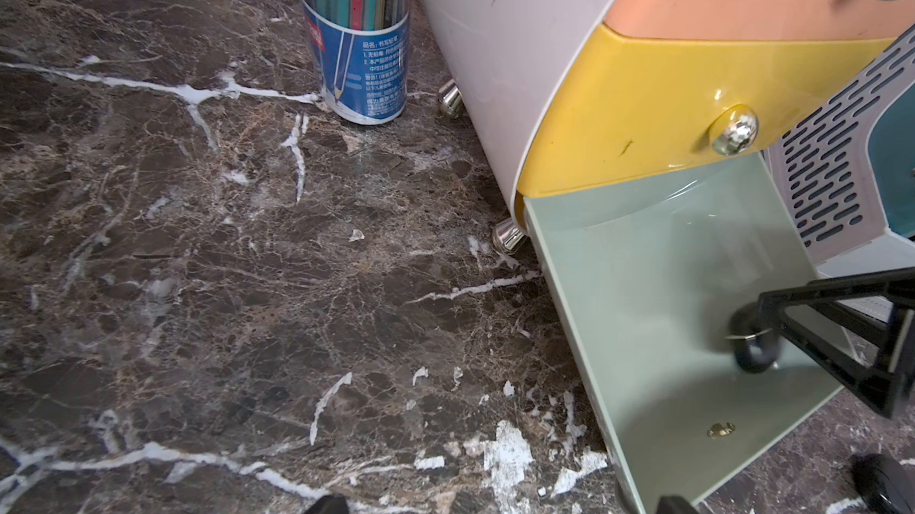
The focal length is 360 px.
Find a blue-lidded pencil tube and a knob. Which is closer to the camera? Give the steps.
Blue-lidded pencil tube: at (359, 51), depth ≈ 22.9 cm
Knob: at (734, 130), depth ≈ 18.6 cm
Depths: 18.6 < 22.9
Closer to the camera: knob
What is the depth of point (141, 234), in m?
0.22
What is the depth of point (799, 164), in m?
0.40
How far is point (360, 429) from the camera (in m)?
0.22
